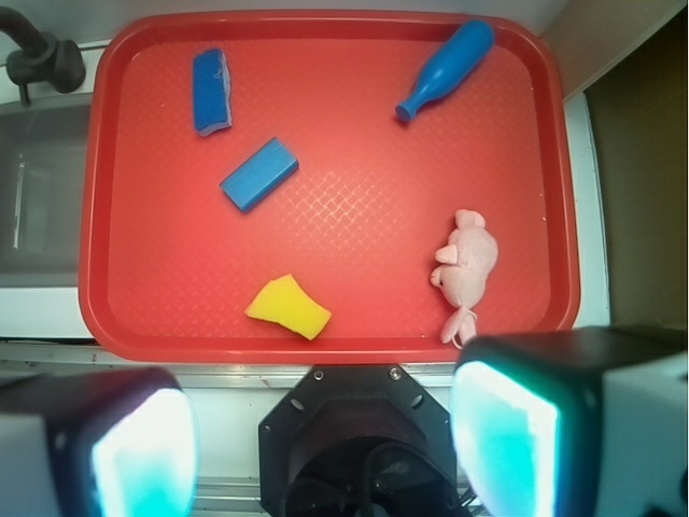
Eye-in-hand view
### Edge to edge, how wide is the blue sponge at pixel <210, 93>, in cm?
3.1 cm.

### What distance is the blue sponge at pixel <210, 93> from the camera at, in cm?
29.0 cm.

